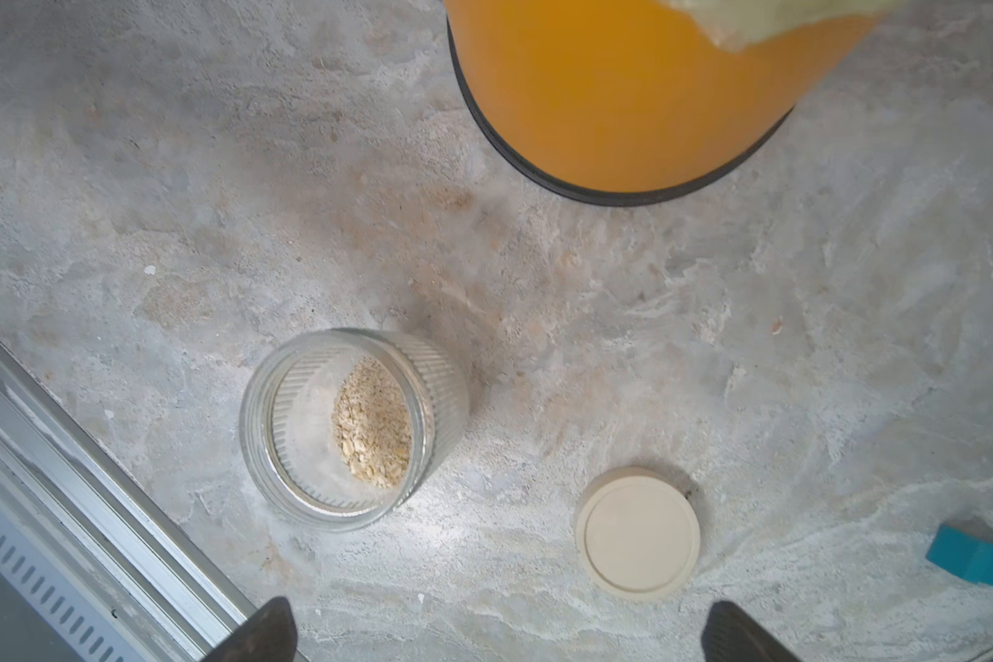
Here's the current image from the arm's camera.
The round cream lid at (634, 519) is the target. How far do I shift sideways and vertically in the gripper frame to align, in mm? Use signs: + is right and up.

[88, -117]

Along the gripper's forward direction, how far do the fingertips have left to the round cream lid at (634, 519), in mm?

149

